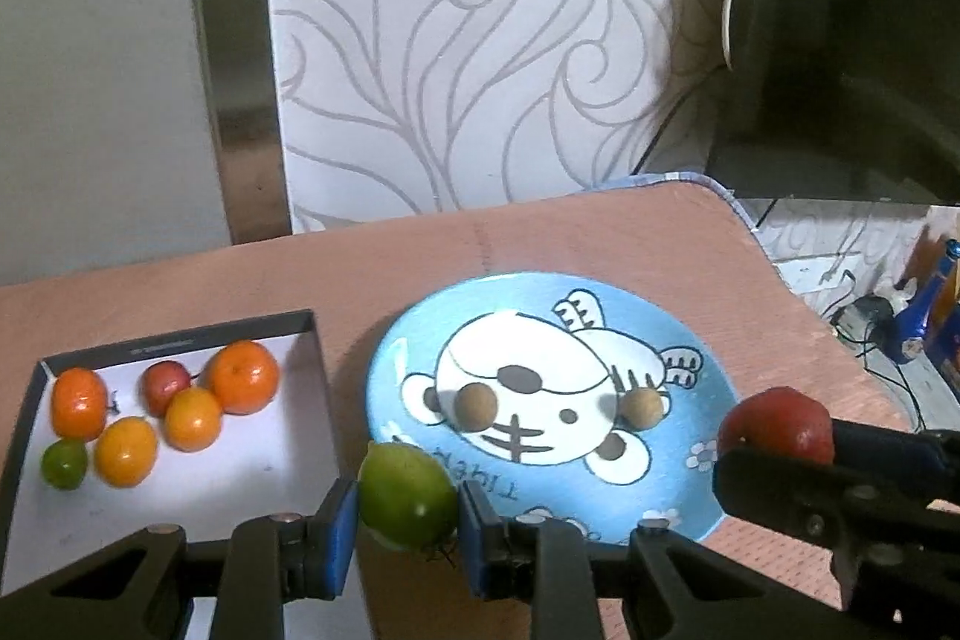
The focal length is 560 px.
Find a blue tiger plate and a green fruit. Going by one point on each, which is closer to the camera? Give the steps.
Blue tiger plate: at (552, 348), depth ~ 33.9 cm
Green fruit: at (407, 493), depth ~ 14.8 cm
Comparison: 14.8 < 33.9
Closer to the camera: green fruit
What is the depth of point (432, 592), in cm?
23.3
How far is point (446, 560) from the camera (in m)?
0.244
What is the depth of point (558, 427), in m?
0.297
